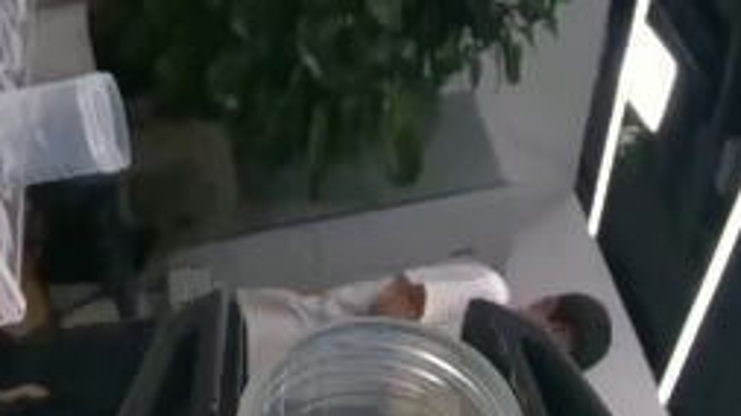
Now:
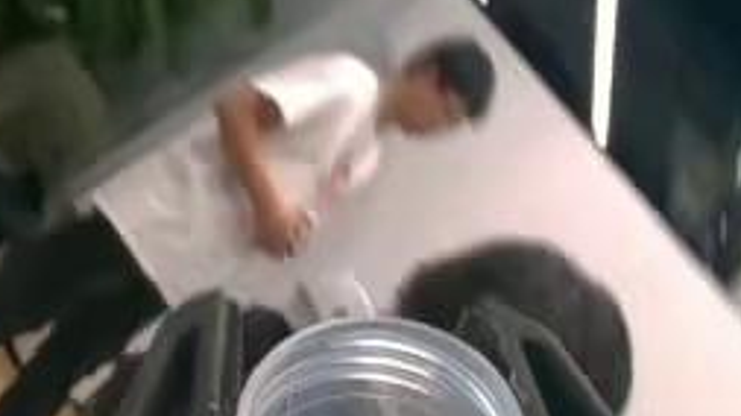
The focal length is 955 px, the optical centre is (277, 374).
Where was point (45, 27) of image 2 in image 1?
[215, 110]
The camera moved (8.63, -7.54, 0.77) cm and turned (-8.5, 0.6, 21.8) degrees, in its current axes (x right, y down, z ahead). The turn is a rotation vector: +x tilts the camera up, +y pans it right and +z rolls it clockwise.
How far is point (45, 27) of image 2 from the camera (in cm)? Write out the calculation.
Same point in image 1: (215, 110)
Lens distortion: small
Without the rotation = (215, 110) rotated by (8.5, -0.6, -21.8) degrees = (76, 0)
Disparity in x = 76 - 45 = 31 px
Pixels from centre = 76 - 277 = -201 px
Depth = (focal length * move right - pixels from centre * move ahead) / disparity = (955 * 8.63 - (-201) * 0.77) / 31 = (8241.65 - (-154.77)) / 31 = 8396.42 / 31 = 270.9 cm
